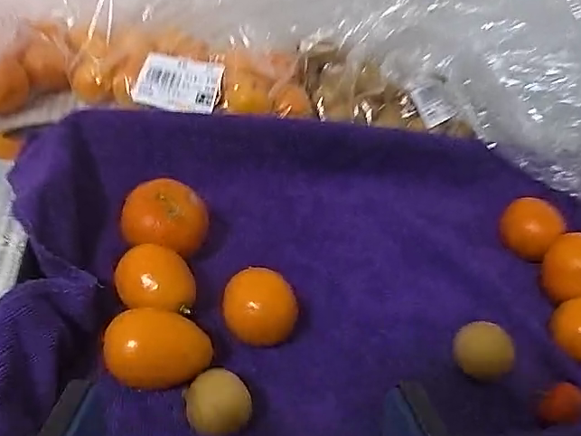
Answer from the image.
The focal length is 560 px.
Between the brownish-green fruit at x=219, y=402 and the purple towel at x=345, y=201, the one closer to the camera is the brownish-green fruit.
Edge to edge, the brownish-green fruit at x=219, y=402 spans 2.5 cm.
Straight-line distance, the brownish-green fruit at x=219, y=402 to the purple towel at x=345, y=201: 16.4 cm.
